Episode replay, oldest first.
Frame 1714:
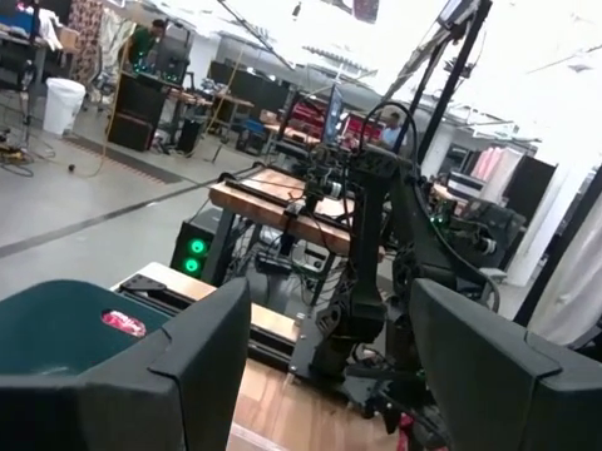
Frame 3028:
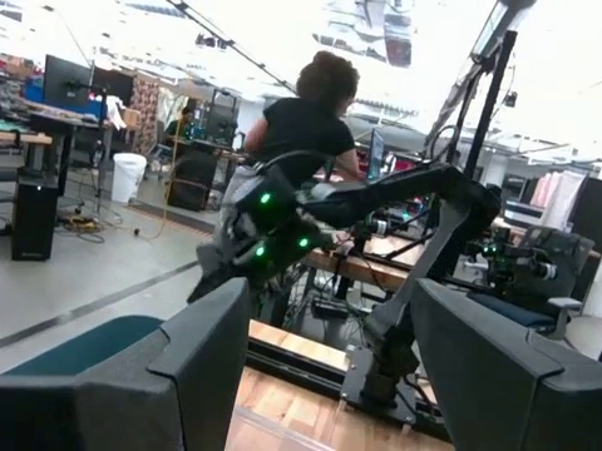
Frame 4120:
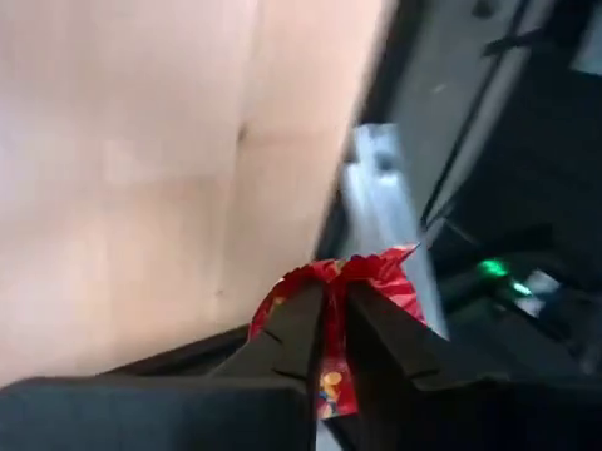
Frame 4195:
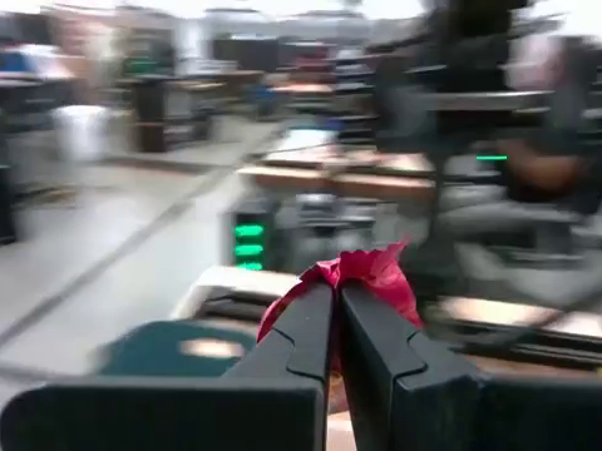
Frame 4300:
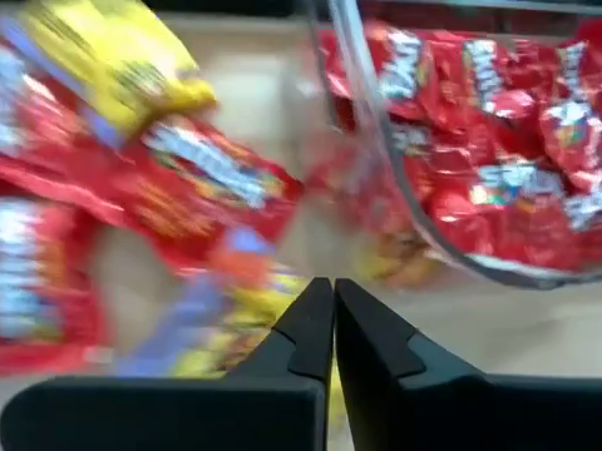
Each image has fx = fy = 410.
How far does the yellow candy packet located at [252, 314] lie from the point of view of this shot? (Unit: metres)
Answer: About 0.16 metres.
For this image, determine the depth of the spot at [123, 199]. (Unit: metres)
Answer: About 0.16 metres.
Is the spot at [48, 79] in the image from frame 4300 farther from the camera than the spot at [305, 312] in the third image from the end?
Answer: Yes.
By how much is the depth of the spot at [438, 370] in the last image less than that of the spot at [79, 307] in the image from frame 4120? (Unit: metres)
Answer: 0.08 metres.
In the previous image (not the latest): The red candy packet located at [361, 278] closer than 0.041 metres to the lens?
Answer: No.
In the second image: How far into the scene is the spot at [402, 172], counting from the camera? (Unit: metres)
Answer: About 0.60 metres.
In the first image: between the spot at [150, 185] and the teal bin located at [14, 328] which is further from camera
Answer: The spot at [150, 185].
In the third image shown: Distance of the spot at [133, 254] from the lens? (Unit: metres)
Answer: About 0.14 metres.
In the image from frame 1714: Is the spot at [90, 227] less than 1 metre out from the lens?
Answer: No.
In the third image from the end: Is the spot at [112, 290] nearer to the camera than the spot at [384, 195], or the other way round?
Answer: The spot at [112, 290].
